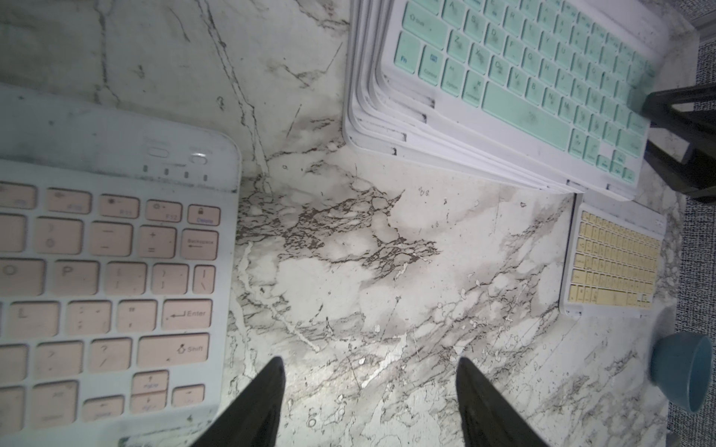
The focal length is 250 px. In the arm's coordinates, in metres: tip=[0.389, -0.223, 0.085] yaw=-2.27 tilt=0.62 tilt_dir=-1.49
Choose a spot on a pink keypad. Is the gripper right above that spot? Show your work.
Pink keypad: pixel (97, 270)
Spot straight below the gripper: (312, 306)
Offset right in the picture ≈ -0.097 m
Offset up in the picture ≈ 0.030 m
Picture right, in the arm's axes = (cos(yaw), sin(yaw)) = (cos(-2.27), sin(-2.27)) = (-0.644, -0.765)
Picture up, in the arm's axes = (-sin(yaw), cos(yaw)) = (0.765, -0.644)
Move = offset right * picture right + offset up * picture up = -0.097 * (-0.644, -0.765) + 0.030 * (0.765, -0.644) = (0.085, 0.055) m
New position = tip + move = (0.389, -0.223) + (0.085, 0.055) = (0.474, -0.168) m
Distance to move = sqrt(0.085^2 + 0.055^2) = 0.101 m
Lined up (within 0.02 m)? 0.101 >= 0.02, so no
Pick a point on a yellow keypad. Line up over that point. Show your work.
Yellow keypad: pixel (612, 263)
Spot straight below the gripper: (312, 306)
Offset right in the picture ≈ 0.400 m
Offset up in the picture ≈ -0.006 m, after correcting for the viewing angle (in raw pixels, the point is above the landing spot)
Picture right, in the arm's axes = (cos(yaw), sin(yaw)) = (cos(-2.27), sin(-2.27)) = (-0.644, -0.765)
Picture up, in the arm's axes = (-sin(yaw), cos(yaw)) = (0.765, -0.644)
Move = offset right * picture right + offset up * picture up = 0.400 * (-0.644, -0.765) + (-0.006) * (0.765, -0.644) = (-0.262, -0.302) m
New position = tip + move = (0.389, -0.223) + (-0.262, -0.302) = (0.127, -0.525) m
Distance to move = sqrt((-0.262)^2 + (-0.302)^2) = 0.400 m
Lined up before moving (within 0.02 m)? 0.400 >= 0.02, so no
